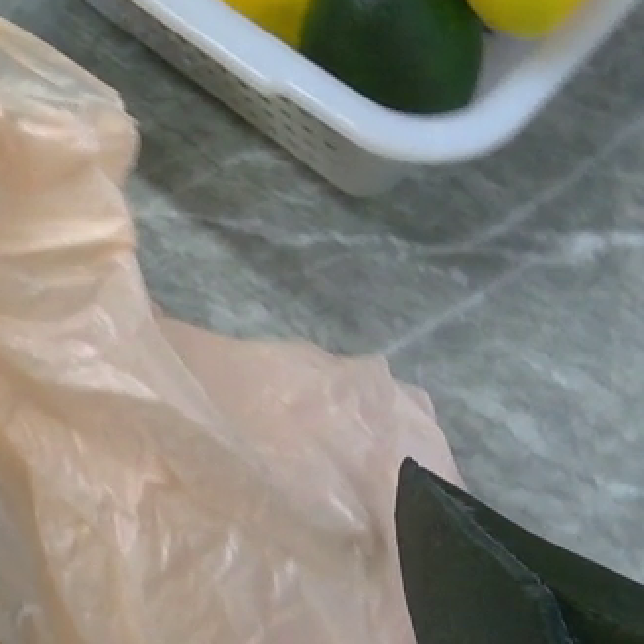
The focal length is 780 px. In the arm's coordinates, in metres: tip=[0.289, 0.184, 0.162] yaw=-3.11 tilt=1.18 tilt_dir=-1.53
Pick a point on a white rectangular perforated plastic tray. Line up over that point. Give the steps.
White rectangular perforated plastic tray: pixel (170, 6)
Spot straight below the gripper: (214, 557)
Gap right in the picture: about -0.010 m
Gap up in the picture: about 0.156 m
Picture right, in the arm's axes = (cos(yaw), sin(yaw)) = (cos(-3.11), sin(-3.11)) = (-1.000, -0.032)
Picture up, in the arm's axes = (-sin(yaw), cos(yaw)) = (0.032, -1.000)
Move = gap right * picture right + gap up * picture up = -0.010 * (-1.000, -0.032) + 0.156 * (0.032, -1.000) = (0.015, -0.156) m
Target = tip + move = (0.289, 0.184) + (0.015, -0.156) = (0.304, 0.028) m
Length of the move = sqrt(0.015^2 + (-0.156)^2) = 0.157 m
Lined up before the move (within 0.02 m)? 0.157 >= 0.02, so no
